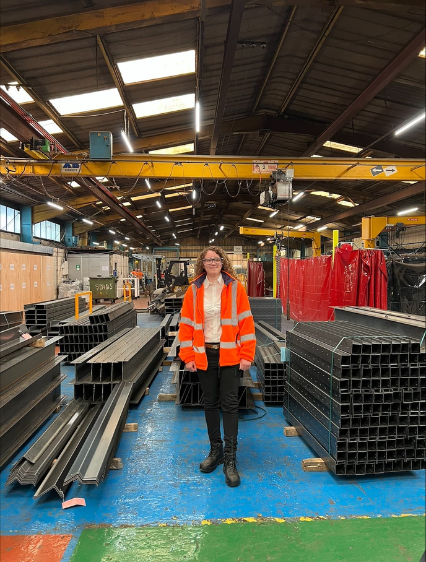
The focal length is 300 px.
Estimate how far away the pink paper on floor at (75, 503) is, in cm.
259.4
